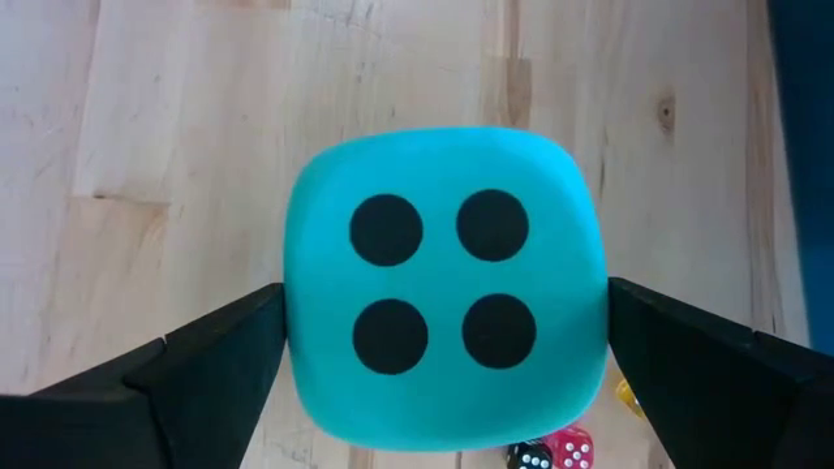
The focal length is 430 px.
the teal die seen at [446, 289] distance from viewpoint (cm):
10.0
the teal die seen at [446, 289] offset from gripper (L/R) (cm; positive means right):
-0.3
